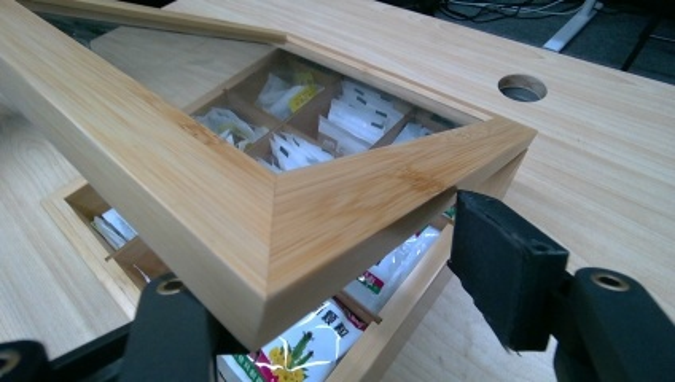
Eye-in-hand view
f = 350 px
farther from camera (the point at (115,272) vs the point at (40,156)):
The point at (40,156)
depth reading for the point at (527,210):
27.8 cm
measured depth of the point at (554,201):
28.2 cm
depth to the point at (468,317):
23.1 cm
